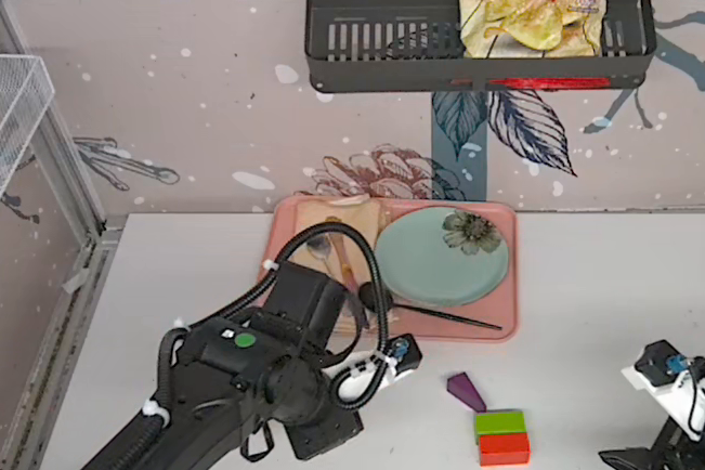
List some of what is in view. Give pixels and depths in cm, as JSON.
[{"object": "red rectangular block", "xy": [513, 449], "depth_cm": 93.9}, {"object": "green rectangular block", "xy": [485, 422], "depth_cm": 98.3}, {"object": "purple triangle block upright", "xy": [459, 384], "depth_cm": 100.7}, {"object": "mint green flower plate", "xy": [442, 256], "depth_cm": 116.5}]
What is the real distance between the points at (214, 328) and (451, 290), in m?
0.554
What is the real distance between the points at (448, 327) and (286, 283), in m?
0.460
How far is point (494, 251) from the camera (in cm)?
116.4
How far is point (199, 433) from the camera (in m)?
0.524
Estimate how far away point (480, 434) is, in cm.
98.2
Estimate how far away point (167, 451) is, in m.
0.507
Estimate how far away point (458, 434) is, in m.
0.991
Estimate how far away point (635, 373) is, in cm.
70.9
